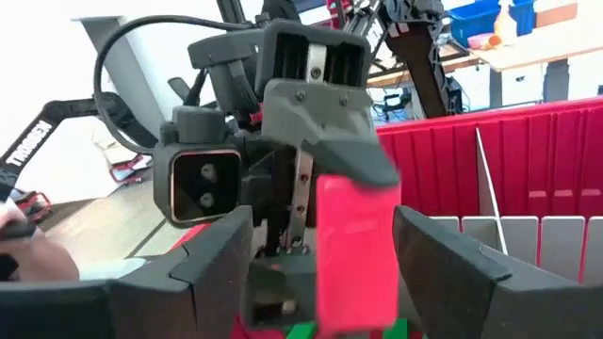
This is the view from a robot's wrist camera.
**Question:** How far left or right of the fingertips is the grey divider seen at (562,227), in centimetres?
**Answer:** right 25.7

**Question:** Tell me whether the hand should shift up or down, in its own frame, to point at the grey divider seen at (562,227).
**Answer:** down

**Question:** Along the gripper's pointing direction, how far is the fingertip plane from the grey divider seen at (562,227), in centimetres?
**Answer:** 17.3

